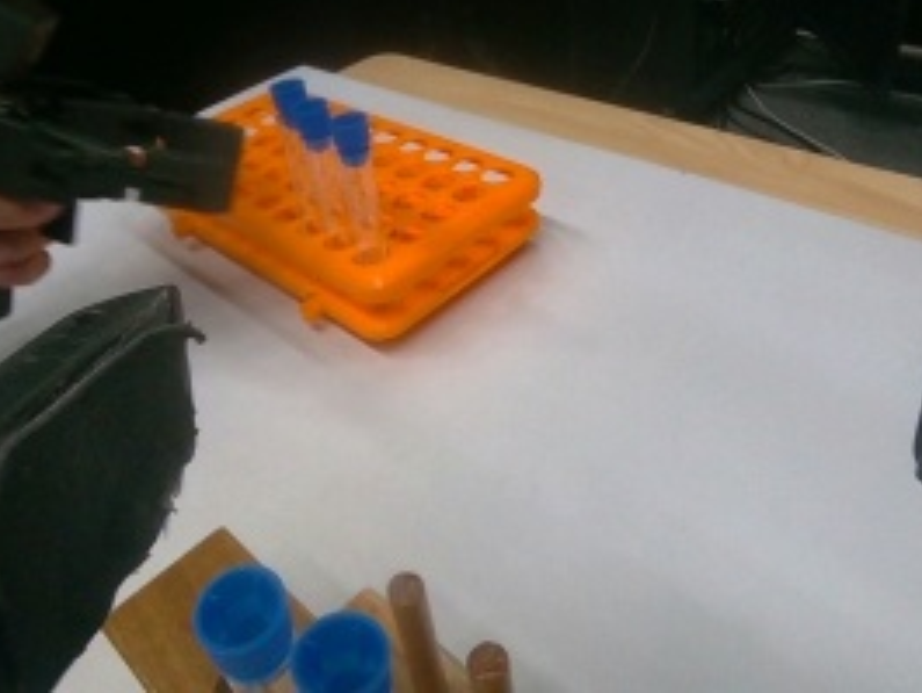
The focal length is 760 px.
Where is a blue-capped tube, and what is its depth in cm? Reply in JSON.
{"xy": [349, 127], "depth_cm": 31.0}
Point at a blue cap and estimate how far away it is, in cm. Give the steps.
Position in the image: (245, 614)
Edge pixels: (196, 625), (290, 625)
Size in the image = 290 - 196 = 94 px
True size: about 1.6 cm
Depth = focal length * true size / size in the image = 760 * 1.6 / 94 = 12.9 cm
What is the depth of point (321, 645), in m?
0.126
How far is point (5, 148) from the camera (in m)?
0.297
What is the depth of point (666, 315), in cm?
37.0
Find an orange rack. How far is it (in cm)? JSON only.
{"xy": [457, 196], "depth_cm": 39.8}
